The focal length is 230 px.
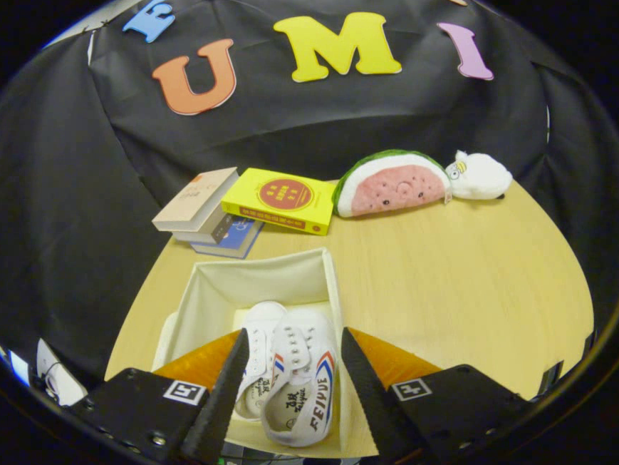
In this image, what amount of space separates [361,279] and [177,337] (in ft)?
1.081

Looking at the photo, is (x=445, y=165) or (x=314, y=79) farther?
(x=445, y=165)

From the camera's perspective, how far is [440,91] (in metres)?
0.526

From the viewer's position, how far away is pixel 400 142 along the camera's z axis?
69.1 centimetres

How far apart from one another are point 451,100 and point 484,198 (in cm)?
42.1

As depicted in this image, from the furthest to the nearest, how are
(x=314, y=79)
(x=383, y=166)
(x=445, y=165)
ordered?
1. (x=445, y=165)
2. (x=314, y=79)
3. (x=383, y=166)

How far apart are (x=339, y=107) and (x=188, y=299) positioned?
2.352 ft

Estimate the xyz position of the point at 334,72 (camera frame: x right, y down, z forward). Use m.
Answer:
(0.086, -0.574, 0.544)

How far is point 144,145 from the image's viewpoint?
683 millimetres

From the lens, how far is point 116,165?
0.629m

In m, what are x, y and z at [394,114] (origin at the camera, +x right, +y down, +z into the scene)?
(0.286, -0.443, 0.623)

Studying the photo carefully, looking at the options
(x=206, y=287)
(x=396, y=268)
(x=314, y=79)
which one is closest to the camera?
(x=206, y=287)

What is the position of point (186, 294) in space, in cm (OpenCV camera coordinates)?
(-15.8, 9.3, 25.5)

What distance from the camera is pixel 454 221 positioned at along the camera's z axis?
482 millimetres

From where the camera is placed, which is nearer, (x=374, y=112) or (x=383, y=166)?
(x=383, y=166)

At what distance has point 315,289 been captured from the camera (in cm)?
33.5

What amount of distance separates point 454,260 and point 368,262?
0.184m

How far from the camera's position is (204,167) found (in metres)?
0.774

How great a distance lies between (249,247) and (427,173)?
47.4 cm

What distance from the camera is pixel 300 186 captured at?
597 millimetres

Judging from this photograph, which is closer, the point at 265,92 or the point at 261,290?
the point at 261,290

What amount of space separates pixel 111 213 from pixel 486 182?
4.020ft

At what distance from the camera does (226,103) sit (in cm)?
61.6
